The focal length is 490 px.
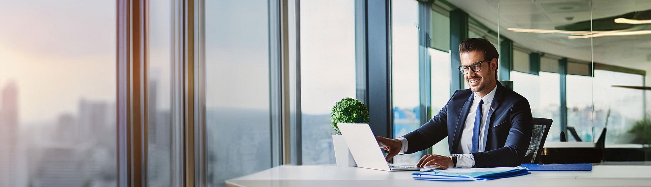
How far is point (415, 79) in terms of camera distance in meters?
3.69

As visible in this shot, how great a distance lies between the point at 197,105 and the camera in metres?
1.89

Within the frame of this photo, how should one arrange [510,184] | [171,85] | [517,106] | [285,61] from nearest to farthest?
[510,184] < [171,85] < [517,106] < [285,61]

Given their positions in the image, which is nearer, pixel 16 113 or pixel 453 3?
pixel 16 113

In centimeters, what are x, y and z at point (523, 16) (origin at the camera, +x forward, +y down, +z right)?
(375, -58, 151)

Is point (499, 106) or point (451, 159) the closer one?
point (451, 159)

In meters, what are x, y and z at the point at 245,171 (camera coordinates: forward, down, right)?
(2.28, 0.36, -0.37)

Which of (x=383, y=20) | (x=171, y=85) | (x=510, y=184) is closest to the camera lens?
(x=510, y=184)

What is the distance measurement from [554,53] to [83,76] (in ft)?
11.1

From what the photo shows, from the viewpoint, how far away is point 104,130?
136 centimetres

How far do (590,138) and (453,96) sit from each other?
1.56 m

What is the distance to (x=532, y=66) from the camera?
3703 millimetres

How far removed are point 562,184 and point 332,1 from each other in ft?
7.42

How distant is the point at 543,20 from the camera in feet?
12.2

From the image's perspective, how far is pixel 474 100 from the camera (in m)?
2.74

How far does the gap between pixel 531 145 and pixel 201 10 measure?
168 cm

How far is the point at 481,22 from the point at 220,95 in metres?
2.41

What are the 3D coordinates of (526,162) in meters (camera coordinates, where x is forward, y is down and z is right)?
(2.39, 0.33, 0.98)

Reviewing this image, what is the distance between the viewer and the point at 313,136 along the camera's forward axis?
327cm

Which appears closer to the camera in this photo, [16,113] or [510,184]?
[16,113]

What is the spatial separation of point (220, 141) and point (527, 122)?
1.50 meters

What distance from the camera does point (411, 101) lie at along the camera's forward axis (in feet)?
12.1

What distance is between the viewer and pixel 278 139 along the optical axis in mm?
2879
